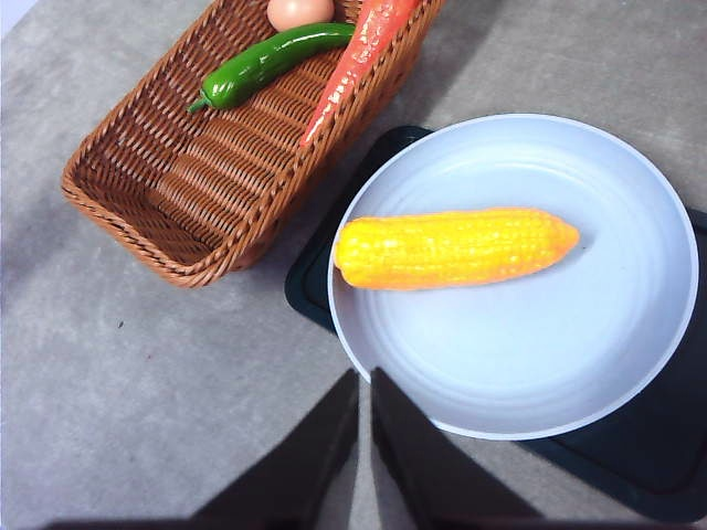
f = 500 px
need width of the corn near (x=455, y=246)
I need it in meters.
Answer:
0.044 m
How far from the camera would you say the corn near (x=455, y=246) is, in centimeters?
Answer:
27.4 cm
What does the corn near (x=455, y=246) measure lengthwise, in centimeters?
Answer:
13.8 cm
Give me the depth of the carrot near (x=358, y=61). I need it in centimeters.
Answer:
35.0 cm
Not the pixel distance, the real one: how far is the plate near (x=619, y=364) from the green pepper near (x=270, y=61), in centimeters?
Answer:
33.4 cm
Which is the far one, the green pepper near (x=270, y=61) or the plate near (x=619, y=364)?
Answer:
the green pepper
